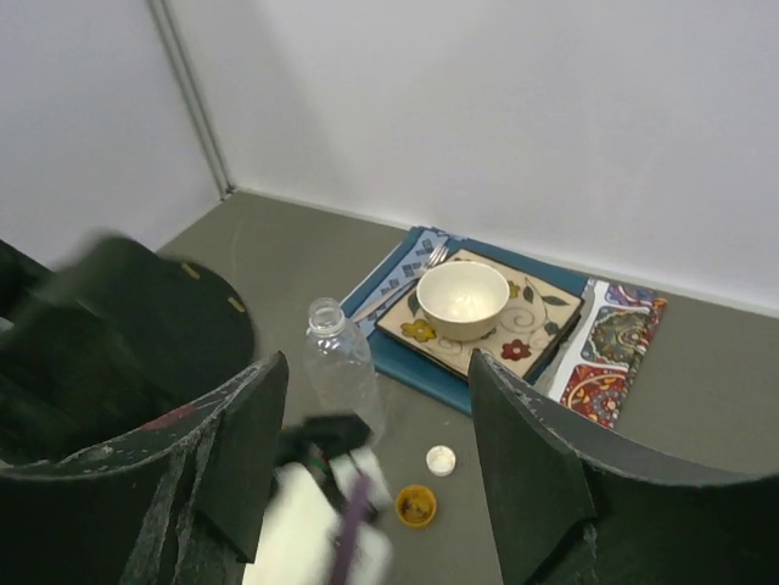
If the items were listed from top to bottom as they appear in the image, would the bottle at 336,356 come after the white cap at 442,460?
no
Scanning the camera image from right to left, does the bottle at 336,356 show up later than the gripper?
yes
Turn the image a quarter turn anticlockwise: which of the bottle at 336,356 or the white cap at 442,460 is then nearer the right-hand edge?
the white cap
